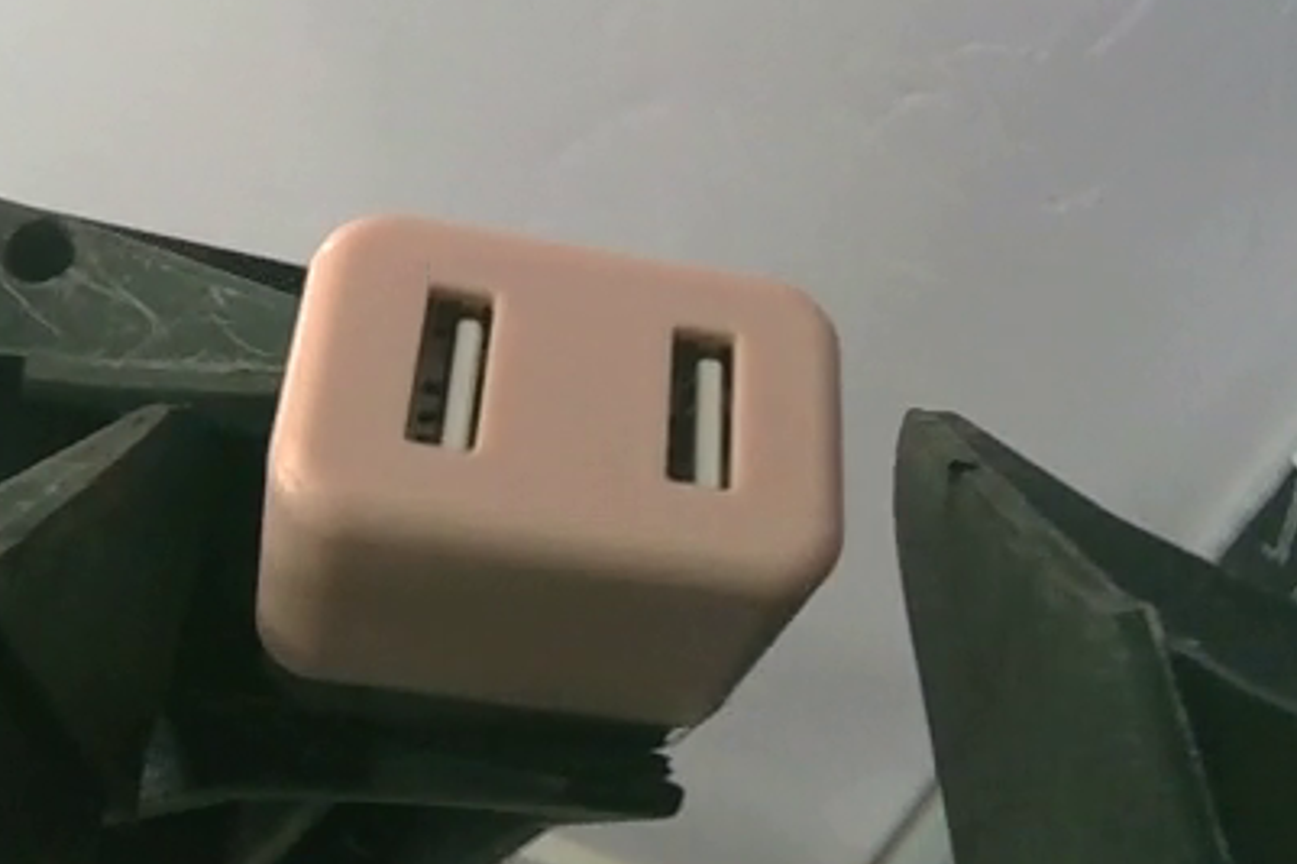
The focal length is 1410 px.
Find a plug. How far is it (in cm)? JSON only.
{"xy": [548, 516], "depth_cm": 9.4}
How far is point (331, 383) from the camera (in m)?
0.096
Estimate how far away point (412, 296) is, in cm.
10.0
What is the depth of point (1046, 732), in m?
0.099
